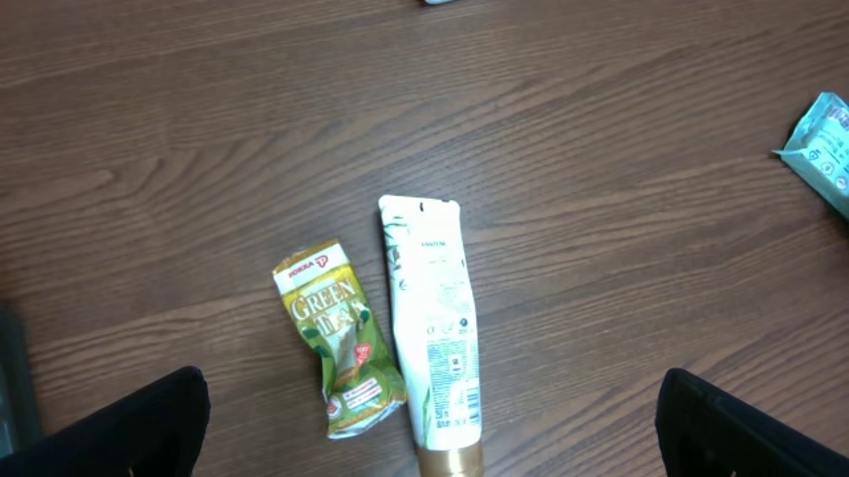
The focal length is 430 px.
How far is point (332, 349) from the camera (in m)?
0.29
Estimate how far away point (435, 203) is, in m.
0.34
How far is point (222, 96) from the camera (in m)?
0.36
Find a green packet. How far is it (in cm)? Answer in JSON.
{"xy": [364, 390], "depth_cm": 28.2}
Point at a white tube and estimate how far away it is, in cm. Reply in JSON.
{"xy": [434, 319], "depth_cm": 31.9}
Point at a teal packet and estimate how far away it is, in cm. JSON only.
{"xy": [815, 153], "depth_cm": 40.2}
